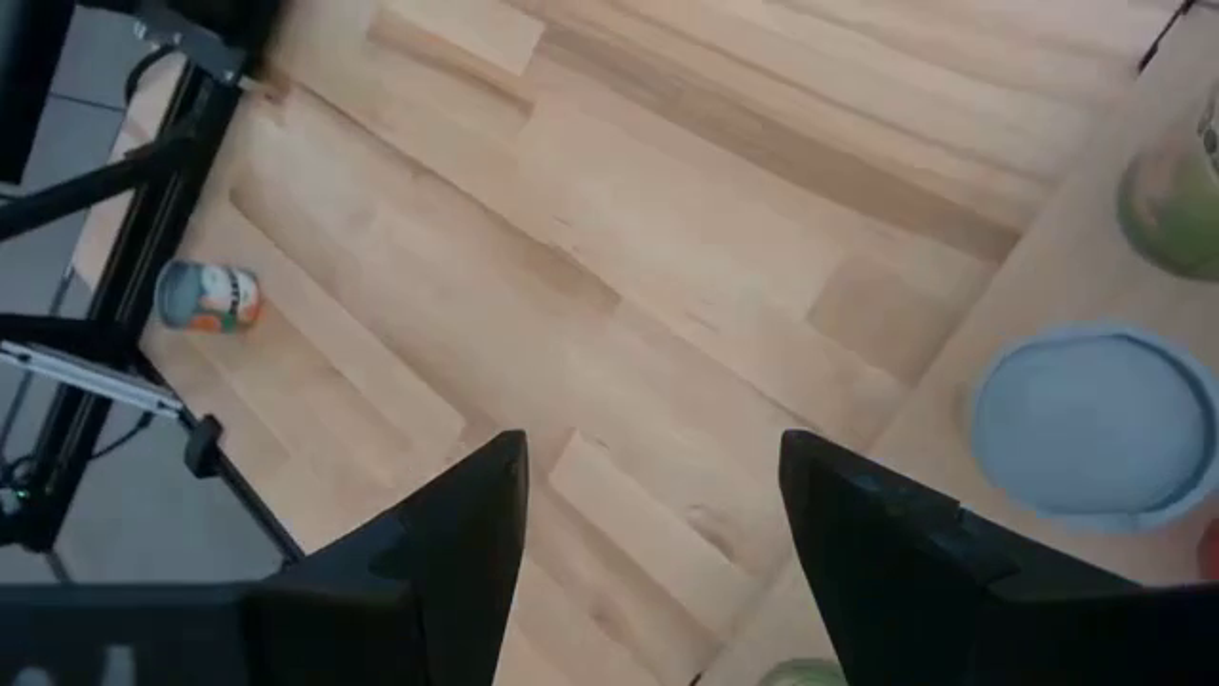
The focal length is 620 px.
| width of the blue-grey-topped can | 5.8 cm |
